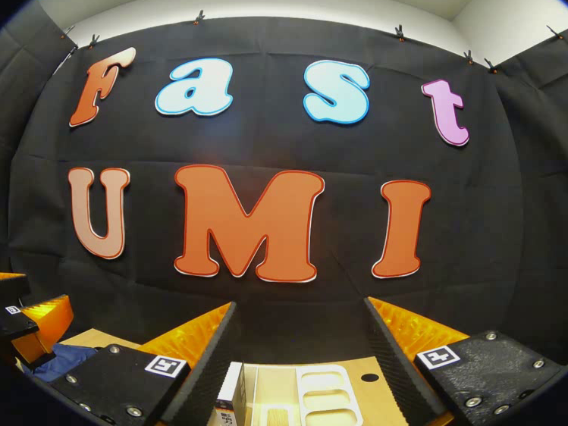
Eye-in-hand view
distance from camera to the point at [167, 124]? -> 54.1 centimetres
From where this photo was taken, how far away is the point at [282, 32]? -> 57.7 centimetres
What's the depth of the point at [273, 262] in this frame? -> 55.0 centimetres
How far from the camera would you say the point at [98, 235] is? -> 55.4 centimetres
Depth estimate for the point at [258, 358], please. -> 58.2 centimetres
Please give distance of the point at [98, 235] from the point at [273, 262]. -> 50.0 centimetres
